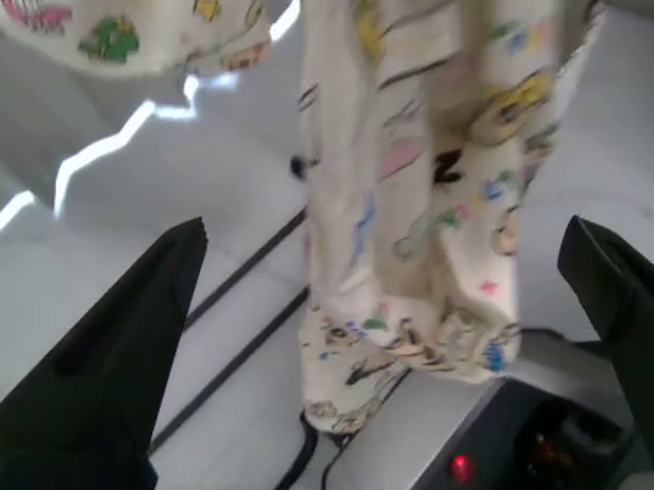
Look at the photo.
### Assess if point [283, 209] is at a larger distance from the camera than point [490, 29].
yes

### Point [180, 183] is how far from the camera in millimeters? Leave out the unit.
1177

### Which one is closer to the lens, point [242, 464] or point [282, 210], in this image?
point [242, 464]

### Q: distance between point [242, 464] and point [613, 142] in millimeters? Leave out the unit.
1061

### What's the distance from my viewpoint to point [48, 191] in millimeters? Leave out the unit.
1192

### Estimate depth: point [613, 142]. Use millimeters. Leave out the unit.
1063

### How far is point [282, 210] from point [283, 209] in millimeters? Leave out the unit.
5

